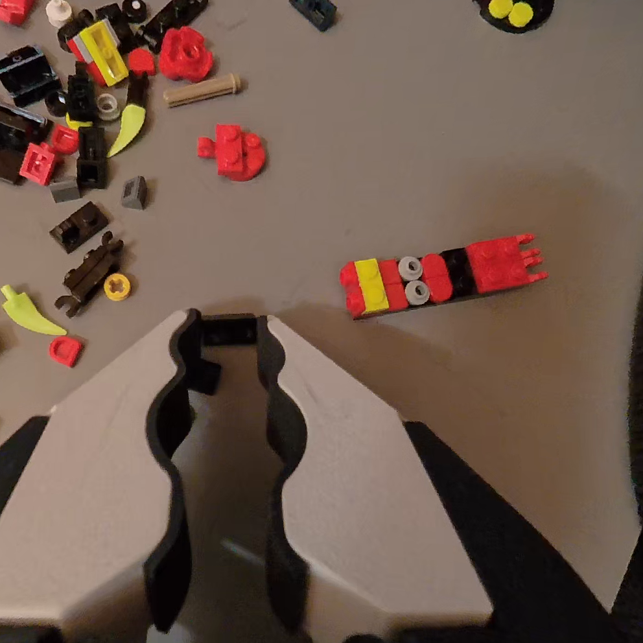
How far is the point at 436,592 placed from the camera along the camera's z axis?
0.067m

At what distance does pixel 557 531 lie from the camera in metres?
0.171

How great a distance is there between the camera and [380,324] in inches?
6.82

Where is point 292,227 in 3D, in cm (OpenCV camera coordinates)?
(-1.1, -3.0, 17.4)

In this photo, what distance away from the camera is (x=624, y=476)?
18.3 centimetres

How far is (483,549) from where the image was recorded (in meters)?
0.074

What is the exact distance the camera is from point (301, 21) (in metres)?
0.197

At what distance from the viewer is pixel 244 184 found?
17.3 centimetres

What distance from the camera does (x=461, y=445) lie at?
170 mm

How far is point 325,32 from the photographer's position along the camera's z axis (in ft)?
0.652
